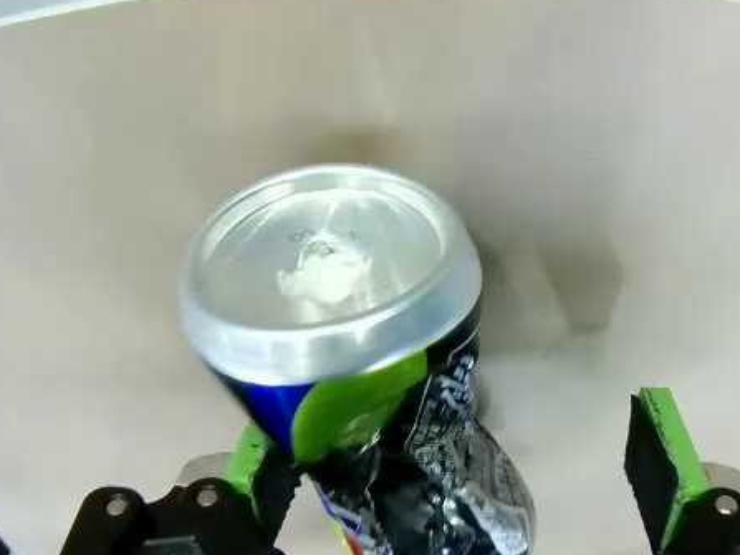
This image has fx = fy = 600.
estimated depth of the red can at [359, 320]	Not visible.
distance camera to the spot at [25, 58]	10 cm.
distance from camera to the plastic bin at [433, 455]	Not in view.
